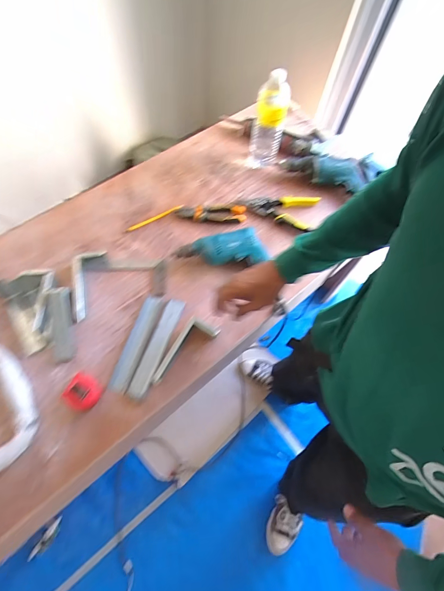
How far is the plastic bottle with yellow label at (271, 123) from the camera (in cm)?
86.5
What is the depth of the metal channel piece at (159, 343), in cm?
71.3
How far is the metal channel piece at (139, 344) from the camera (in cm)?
73.4
